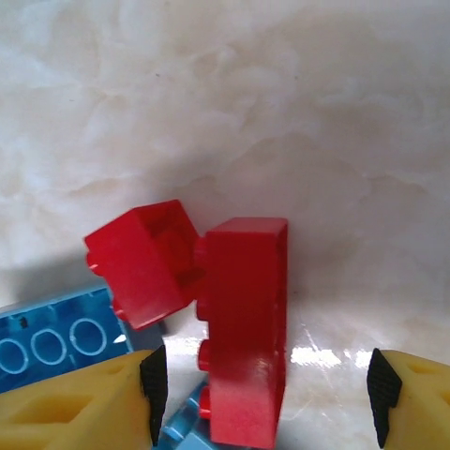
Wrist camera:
**Question:** If this photo were rotated 360 degrees, which side would the tilted red brick located at (142, 262) be on, right or left?
**Answer:** Left

**Question:** If a robot sorting these two by position mixed up its rule and ordered them left-to-right instead of right-to-left, which comes first, the tilted red brick located at (142, 262) or the upright red brick located at (246, 328)?
**Answer:** The tilted red brick

